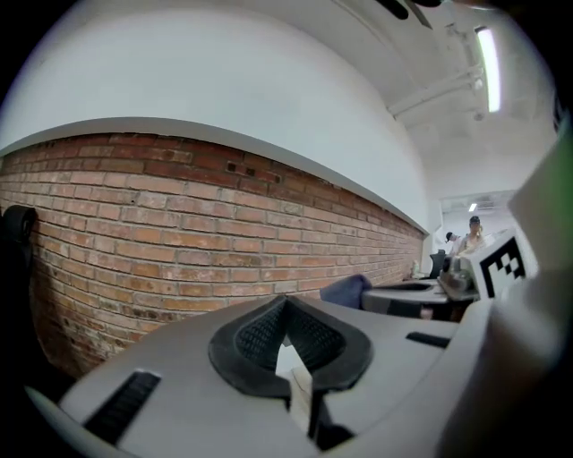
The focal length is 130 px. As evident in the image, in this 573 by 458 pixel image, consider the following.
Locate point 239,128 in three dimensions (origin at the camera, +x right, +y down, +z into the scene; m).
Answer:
(-0.147, -0.315, 0.353)

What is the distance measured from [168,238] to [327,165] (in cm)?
65.4

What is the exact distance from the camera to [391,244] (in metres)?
1.084

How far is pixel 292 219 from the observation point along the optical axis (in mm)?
596

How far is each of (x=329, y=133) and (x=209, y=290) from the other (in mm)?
825

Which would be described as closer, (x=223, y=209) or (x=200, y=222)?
(x=200, y=222)

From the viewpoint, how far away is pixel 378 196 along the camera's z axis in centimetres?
71.8

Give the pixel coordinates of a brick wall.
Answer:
(134, 241)

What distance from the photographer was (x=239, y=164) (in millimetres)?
492

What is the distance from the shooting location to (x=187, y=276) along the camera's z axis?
15.60 inches

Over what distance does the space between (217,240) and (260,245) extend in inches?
6.56

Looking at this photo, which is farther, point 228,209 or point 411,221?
point 411,221

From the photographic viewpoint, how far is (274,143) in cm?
40.7

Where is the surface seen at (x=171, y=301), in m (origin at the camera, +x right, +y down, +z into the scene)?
(-0.411, 0.263, 0.361)

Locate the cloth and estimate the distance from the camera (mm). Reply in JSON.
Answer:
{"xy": [346, 291], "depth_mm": 159}

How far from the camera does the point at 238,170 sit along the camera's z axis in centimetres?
49.1

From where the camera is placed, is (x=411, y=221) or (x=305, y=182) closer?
(x=305, y=182)

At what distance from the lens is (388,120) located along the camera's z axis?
1.036m

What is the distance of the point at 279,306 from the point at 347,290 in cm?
10.8
